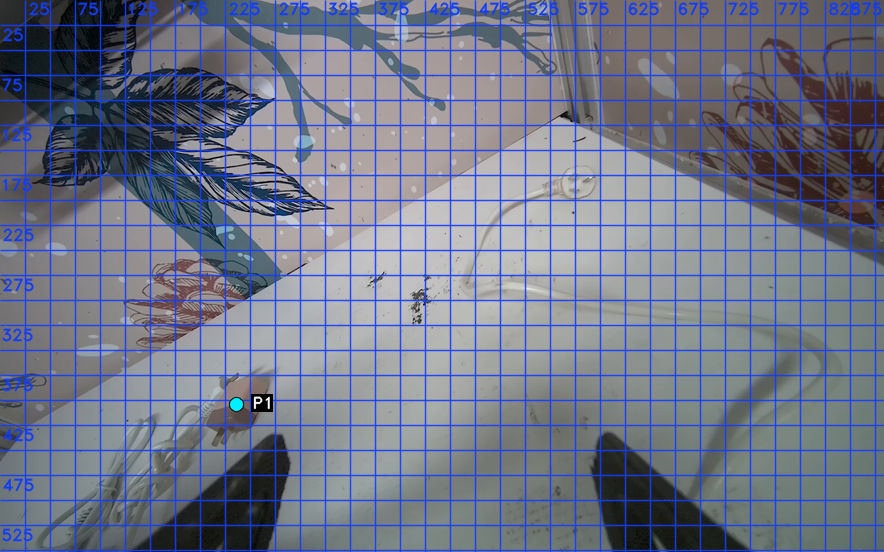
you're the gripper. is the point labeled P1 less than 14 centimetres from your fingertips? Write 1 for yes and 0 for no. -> 0
